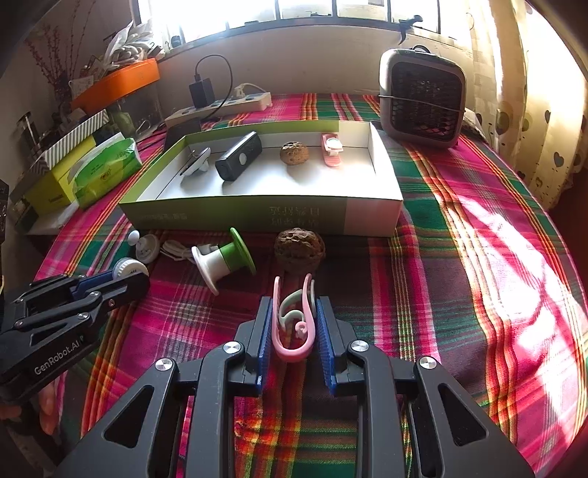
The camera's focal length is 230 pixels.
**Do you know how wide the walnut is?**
3.0 centimetres

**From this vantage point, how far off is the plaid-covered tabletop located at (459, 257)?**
13.7 centimetres

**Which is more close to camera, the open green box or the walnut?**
The walnut

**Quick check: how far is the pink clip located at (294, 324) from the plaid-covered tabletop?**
13.1 centimetres

